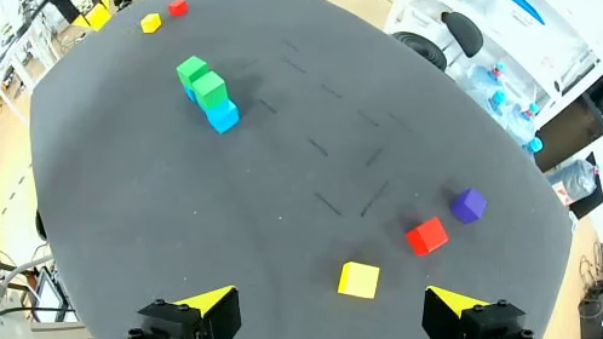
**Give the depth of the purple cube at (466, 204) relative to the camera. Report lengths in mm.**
About 283 mm.

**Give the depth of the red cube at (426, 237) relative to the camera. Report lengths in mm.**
About 258 mm.

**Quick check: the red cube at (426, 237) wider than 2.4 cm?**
yes

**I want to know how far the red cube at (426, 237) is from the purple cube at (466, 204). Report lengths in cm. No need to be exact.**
Just about 7 cm.

